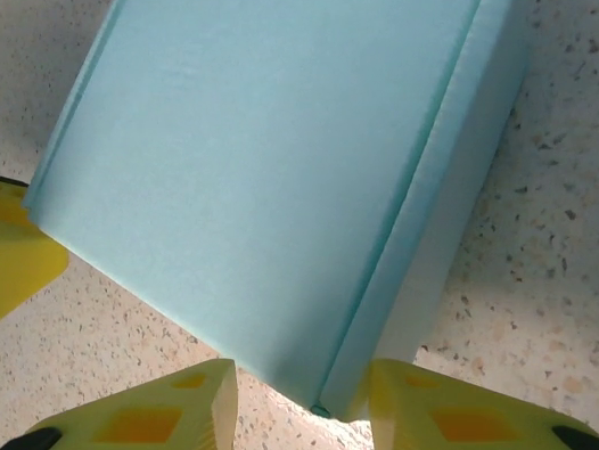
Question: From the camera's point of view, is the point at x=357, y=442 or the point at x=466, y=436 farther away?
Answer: The point at x=357, y=442

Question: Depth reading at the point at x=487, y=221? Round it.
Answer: 13 cm

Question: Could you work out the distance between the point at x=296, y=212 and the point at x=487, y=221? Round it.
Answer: 6 cm

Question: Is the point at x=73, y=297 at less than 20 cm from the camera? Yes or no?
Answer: No

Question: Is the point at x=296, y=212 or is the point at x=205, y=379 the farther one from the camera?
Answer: The point at x=296, y=212

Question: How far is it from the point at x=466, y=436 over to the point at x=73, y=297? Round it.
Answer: 26 cm

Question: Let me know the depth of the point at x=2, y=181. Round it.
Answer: 20 cm

